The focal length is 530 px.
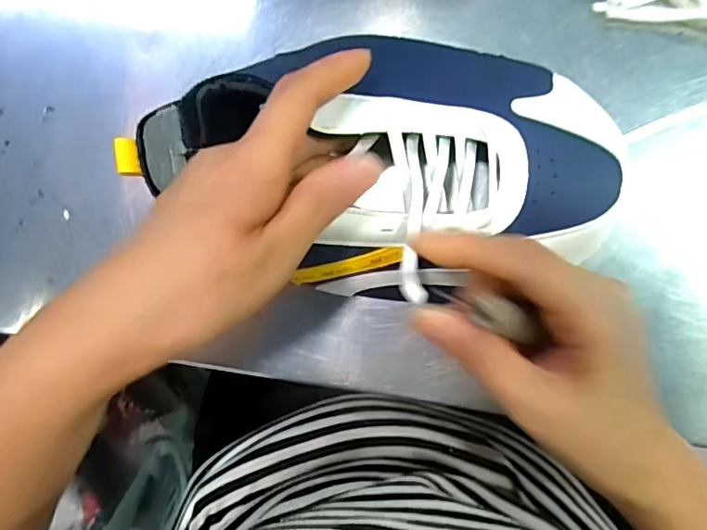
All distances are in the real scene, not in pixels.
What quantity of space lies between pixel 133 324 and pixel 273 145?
0.271ft

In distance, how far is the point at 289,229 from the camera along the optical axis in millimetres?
201

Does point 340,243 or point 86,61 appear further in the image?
point 86,61

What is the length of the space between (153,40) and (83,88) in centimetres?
5.7

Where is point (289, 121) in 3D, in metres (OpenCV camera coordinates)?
(-0.025, -0.056, 0.208)

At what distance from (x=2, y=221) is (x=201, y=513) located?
0.24 metres

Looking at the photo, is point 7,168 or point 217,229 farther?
point 7,168

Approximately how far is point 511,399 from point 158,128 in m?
0.20

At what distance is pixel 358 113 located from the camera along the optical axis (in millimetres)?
250

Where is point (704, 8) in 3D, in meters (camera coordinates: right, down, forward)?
(0.187, -0.137, 0.282)

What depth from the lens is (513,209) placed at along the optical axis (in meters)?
0.27

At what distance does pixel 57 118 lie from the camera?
346 mm

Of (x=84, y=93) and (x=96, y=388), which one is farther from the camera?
(x=84, y=93)

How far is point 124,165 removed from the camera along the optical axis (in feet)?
0.78

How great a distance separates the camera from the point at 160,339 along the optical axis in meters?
0.18

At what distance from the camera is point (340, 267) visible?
27.3 cm

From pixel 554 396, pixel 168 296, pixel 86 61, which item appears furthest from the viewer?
pixel 86 61

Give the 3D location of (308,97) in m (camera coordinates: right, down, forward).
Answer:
(-0.018, -0.068, 0.215)

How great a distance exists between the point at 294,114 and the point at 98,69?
20.3 cm

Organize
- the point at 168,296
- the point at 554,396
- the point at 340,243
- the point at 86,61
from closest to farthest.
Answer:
the point at 168,296 → the point at 554,396 → the point at 340,243 → the point at 86,61

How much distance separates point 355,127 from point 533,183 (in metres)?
0.10

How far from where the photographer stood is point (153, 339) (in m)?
0.18

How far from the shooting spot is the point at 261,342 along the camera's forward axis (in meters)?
0.35
